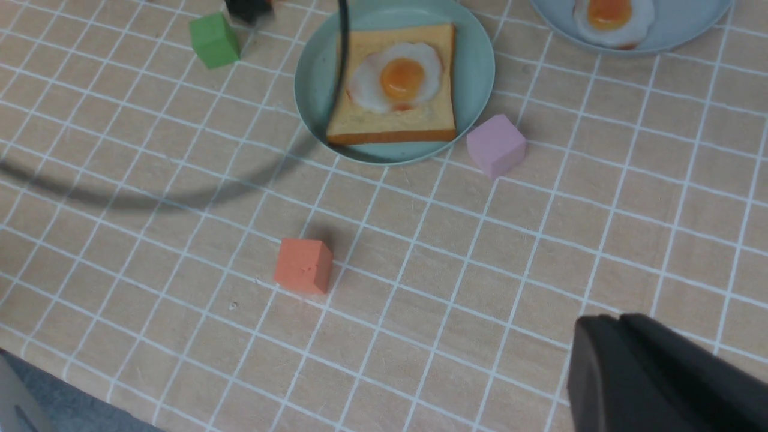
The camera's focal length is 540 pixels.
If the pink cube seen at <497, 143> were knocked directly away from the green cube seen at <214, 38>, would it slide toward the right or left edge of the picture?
right
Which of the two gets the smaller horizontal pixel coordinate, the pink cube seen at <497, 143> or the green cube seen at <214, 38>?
the green cube
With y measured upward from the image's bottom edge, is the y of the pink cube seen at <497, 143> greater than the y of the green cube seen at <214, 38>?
no
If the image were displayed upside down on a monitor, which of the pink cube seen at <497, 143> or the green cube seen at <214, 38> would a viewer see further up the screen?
the pink cube
